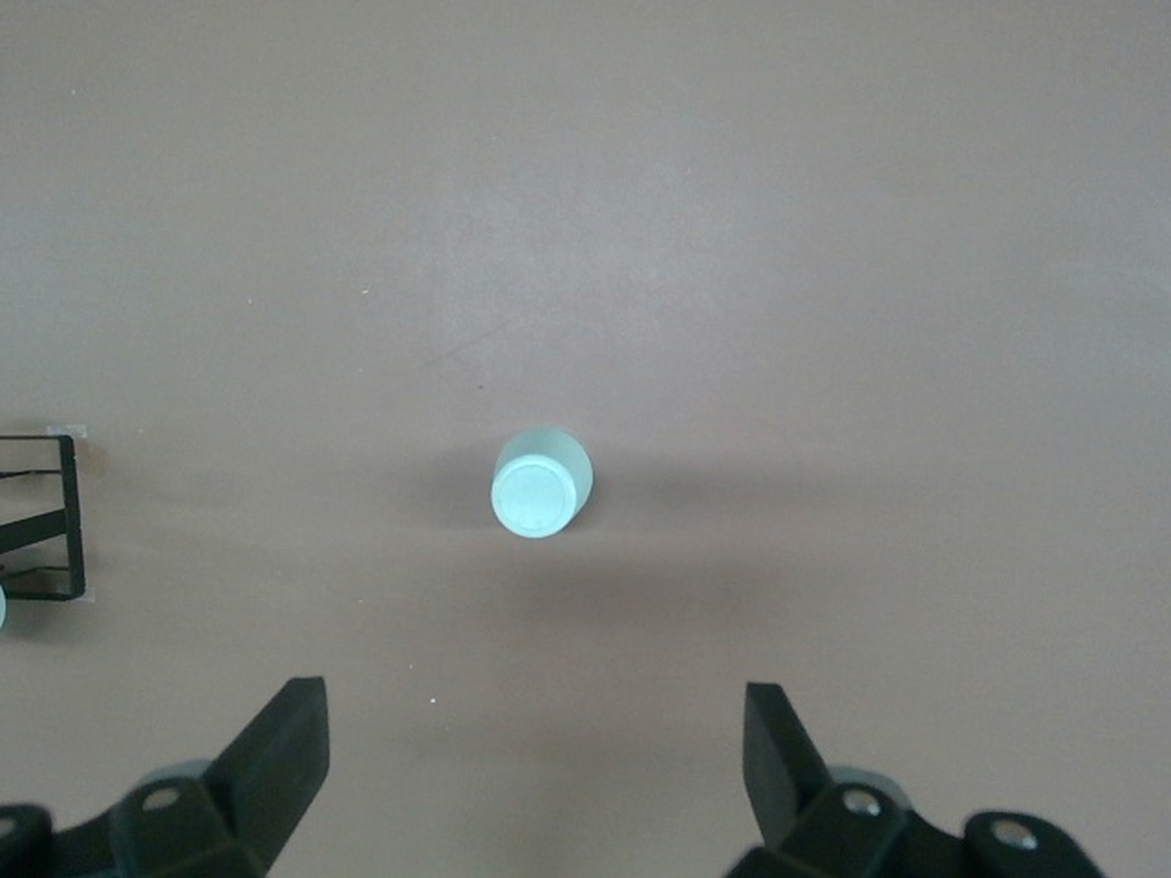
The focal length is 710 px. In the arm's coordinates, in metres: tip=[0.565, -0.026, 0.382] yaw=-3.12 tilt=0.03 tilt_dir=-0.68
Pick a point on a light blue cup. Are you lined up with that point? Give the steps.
Light blue cup: at (542, 483)
Going straight down, the gripper lands at: (582, 484)
Gap right in the image ≈ -0.025 m
Gap up in the image ≈ 0.005 m
Image right, in the arm's axes = (cos(yaw), sin(yaw)) = (cos(-3.12), sin(-3.12)) = (-1.000, -0.022)
Image up, in the arm's axes = (-sin(yaw), cos(yaw)) = (0.022, -1.000)
Move = gap right * image right + gap up * image up = -0.025 * (-1.000, -0.022) + 0.005 * (0.022, -1.000) = (0.025, -0.004) m
New position = tip + move = (0.565, -0.026) + (0.025, -0.004) = (0.590, -0.030) m
Length of the move = sqrt(0.025^2 + (-0.004)^2) = 0.025 m
Lined up (within 0.02 m)? 0.025 >= 0.02, so no
